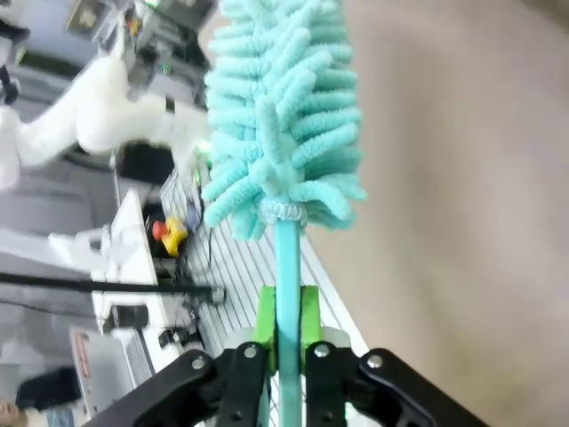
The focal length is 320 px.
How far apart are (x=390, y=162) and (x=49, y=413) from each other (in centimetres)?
171.7

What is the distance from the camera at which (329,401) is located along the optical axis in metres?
0.077

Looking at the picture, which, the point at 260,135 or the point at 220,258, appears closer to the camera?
the point at 260,135

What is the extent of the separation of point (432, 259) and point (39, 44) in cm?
551.1

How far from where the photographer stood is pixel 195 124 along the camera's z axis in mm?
757

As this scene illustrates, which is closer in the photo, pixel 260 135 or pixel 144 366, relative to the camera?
pixel 260 135

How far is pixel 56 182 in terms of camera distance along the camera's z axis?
3.487 meters

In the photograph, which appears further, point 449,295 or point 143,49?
point 143,49

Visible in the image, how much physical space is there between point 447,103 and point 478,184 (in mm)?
106

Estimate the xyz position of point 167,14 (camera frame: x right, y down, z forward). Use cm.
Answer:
(-73.6, -128.5, 163.7)

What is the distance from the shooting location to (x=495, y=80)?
0.955ft

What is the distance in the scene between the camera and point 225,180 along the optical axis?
12.4 cm

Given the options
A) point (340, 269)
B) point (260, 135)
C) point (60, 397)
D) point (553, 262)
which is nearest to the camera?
point (260, 135)

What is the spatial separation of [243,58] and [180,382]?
119mm

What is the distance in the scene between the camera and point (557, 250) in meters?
0.238

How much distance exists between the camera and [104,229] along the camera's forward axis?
1.103m

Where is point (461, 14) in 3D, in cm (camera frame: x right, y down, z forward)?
(23.4, -27.0, 31.6)

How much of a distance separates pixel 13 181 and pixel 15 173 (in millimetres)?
21

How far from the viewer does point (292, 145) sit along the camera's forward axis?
0.113 m

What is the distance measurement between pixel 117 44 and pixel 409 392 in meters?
2.452

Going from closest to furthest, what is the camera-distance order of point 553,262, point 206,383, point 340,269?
point 206,383
point 553,262
point 340,269

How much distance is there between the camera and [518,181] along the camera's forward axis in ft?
0.896

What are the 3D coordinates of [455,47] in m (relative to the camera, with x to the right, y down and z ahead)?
(0.216, -0.217, 0.325)
